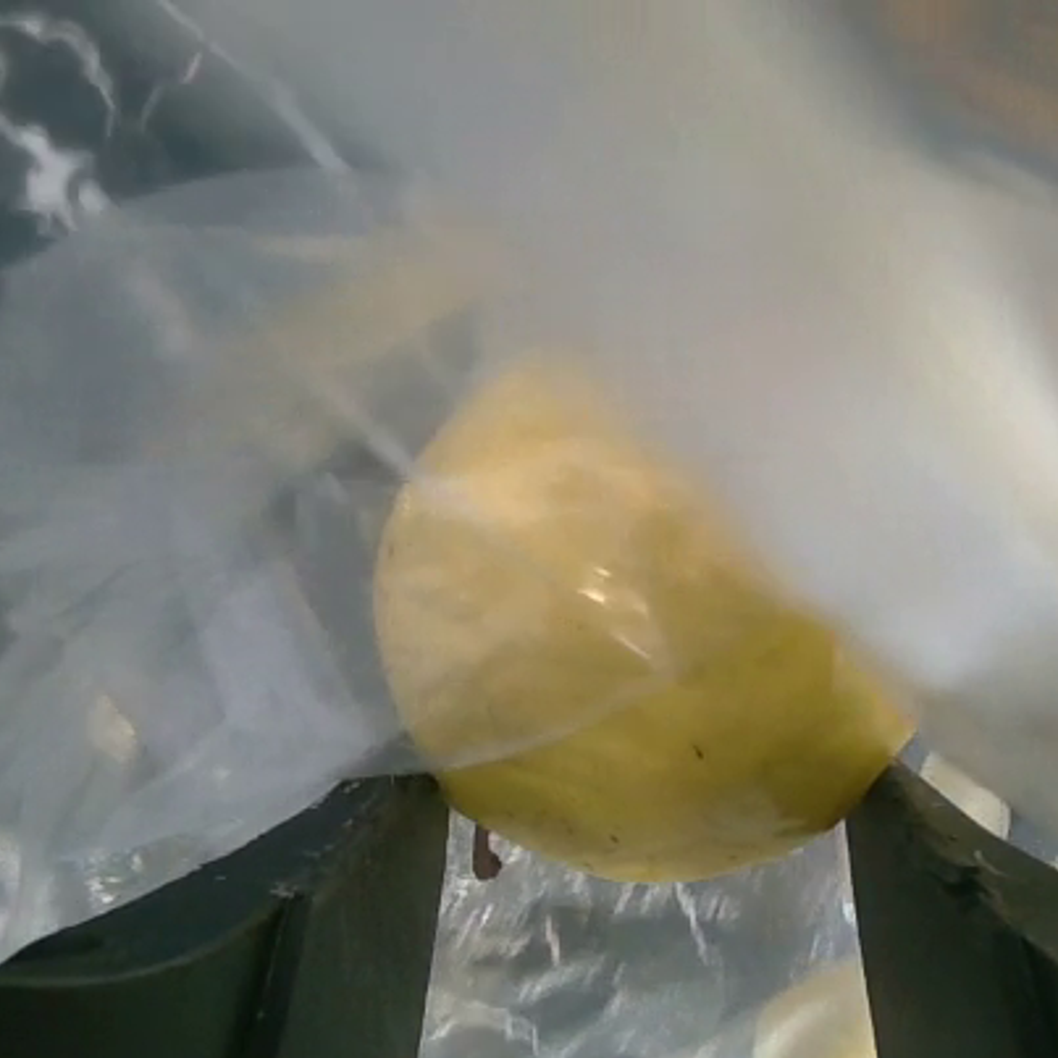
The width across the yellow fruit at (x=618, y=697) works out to 2 in.
